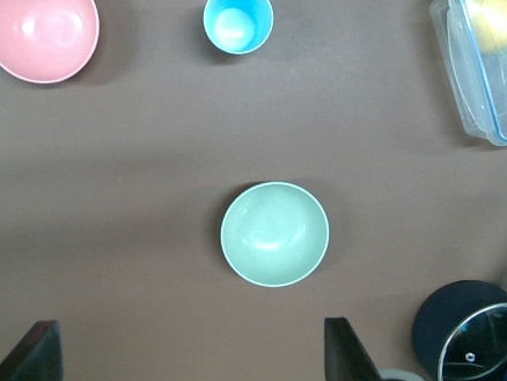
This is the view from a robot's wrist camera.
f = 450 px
L/R offset to the green bowl at column 273, row 226 from the tips? Use cm.
8.2 to the right
What forward distance along the gripper's pointing direction separates the fingertips from the green bowl at column 273, row 226? Use cm.
43.2
